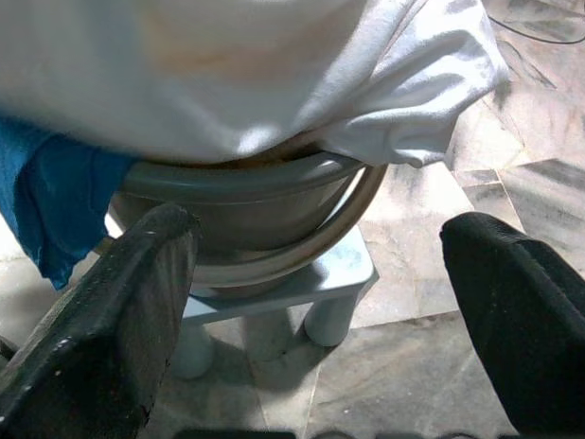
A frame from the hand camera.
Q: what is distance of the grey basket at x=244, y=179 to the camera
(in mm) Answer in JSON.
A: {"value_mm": 197}
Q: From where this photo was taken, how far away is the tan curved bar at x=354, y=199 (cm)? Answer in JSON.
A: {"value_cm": 33.1}
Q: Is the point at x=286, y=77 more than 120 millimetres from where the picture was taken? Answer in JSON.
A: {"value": true}
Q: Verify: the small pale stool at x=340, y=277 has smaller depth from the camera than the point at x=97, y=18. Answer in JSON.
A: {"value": false}
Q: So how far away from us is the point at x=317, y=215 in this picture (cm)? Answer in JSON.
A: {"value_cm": 30.8}
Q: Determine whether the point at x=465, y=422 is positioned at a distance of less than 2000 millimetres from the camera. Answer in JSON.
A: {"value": true}
